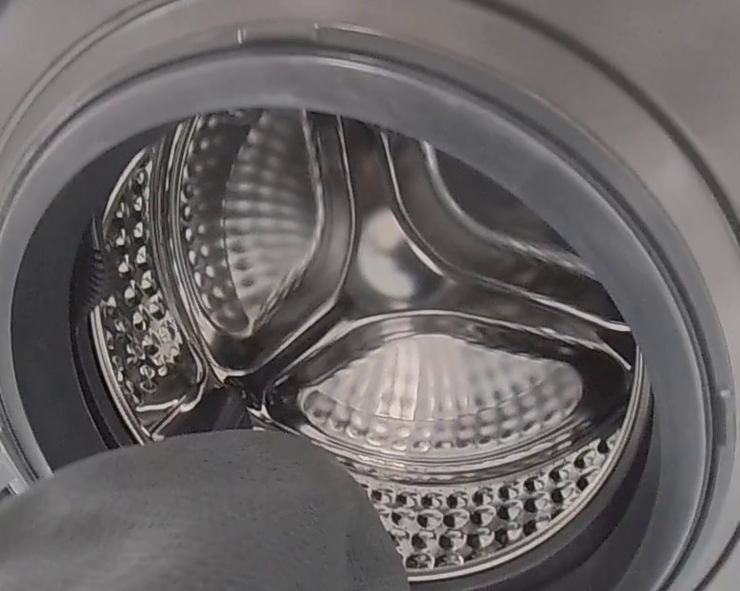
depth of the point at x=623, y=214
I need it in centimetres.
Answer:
Looks like 12.0 centimetres.
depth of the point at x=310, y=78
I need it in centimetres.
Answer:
Looks like 12.2 centimetres.
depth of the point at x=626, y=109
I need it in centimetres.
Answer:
Looks like 11.5 centimetres.
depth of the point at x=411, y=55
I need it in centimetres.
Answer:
Looks like 11.8 centimetres.
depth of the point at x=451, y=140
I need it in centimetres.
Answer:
Looks like 12.2 centimetres.
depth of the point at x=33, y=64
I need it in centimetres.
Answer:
Looks like 14.3 centimetres.
